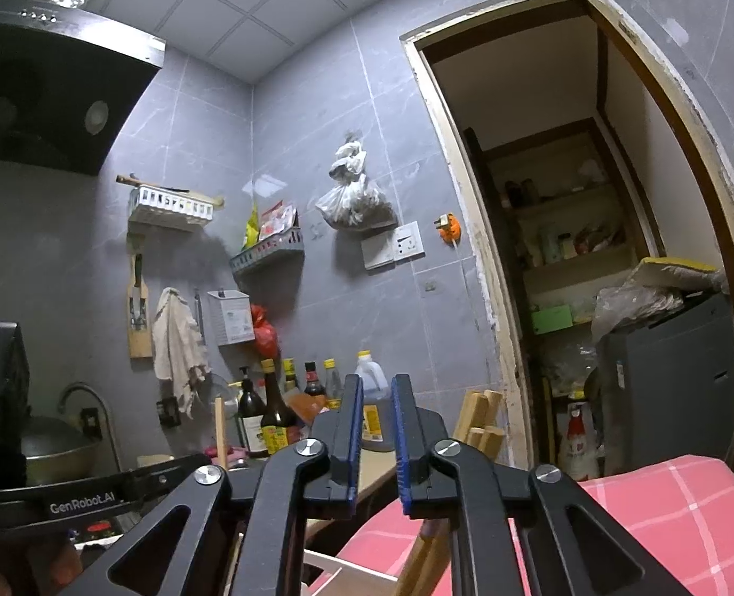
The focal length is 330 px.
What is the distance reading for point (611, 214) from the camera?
1.540 meters

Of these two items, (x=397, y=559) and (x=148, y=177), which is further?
(x=148, y=177)

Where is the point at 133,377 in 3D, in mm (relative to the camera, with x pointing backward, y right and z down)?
(-673, -606, 204)

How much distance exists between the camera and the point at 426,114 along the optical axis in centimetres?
82.0

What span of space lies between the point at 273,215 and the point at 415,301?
544 millimetres

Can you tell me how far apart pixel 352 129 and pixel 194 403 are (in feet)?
3.127

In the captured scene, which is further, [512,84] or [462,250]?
[512,84]

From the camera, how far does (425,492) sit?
0.220 ft

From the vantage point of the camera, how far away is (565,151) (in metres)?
1.684

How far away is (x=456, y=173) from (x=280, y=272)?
0.641 meters

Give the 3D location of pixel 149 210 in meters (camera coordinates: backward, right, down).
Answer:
(-0.727, -0.591, -0.237)

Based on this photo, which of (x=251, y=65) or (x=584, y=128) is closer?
(x=251, y=65)

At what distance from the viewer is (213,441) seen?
815 mm

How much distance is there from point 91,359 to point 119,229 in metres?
0.367

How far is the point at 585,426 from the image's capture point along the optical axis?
1292 millimetres

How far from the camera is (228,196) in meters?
1.093

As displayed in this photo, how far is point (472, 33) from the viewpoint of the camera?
31.78 inches
